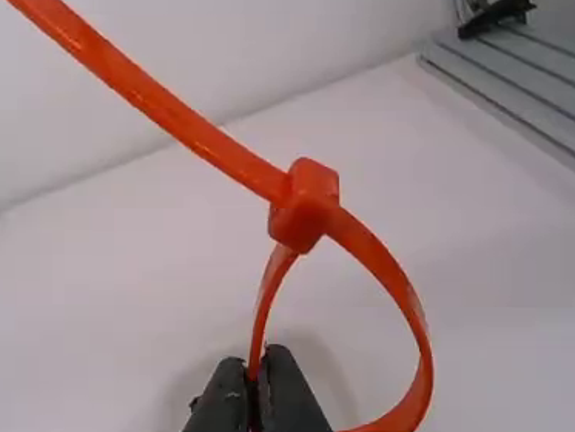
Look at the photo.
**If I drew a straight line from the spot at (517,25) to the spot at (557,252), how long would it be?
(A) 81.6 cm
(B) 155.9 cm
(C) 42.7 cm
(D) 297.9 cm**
(C)

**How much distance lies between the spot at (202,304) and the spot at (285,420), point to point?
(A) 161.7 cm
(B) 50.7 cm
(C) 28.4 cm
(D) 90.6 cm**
(B)

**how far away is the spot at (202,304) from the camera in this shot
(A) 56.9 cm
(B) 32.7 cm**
(A)

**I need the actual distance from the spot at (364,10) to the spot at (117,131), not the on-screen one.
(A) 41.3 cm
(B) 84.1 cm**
(A)

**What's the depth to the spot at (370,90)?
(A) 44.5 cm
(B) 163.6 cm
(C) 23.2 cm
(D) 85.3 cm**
(D)

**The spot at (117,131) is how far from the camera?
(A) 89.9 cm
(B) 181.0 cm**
(A)

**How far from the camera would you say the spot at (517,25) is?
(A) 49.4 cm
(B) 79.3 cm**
(B)

